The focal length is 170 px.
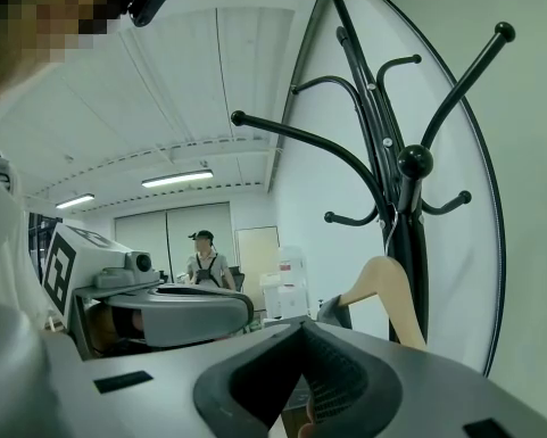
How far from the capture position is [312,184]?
4.410 ft

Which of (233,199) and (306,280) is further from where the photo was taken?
(233,199)

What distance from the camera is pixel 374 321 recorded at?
574 millimetres

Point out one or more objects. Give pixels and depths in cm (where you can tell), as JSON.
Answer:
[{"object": "rack", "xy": [395, 174], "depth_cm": 16.9}, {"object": "hanger", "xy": [390, 294]}]

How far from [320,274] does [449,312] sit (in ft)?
3.410

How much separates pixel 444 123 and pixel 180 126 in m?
2.558

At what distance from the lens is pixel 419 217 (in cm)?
15.6

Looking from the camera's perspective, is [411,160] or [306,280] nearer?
[411,160]

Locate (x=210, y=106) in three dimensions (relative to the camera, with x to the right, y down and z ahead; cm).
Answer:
(-73.6, -127.7, 178.6)

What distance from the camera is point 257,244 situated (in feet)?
11.880

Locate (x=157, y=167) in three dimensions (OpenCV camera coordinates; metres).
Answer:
(-1.941, -0.869, 2.645)

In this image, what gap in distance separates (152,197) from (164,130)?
259.5cm

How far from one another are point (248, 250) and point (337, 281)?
2.810 meters

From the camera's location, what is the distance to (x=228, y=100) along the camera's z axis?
173.6cm

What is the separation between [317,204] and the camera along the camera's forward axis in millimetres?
1257

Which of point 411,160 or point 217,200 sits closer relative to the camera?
point 411,160

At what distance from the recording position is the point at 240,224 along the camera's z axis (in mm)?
3903

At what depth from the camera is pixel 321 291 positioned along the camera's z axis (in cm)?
126.4
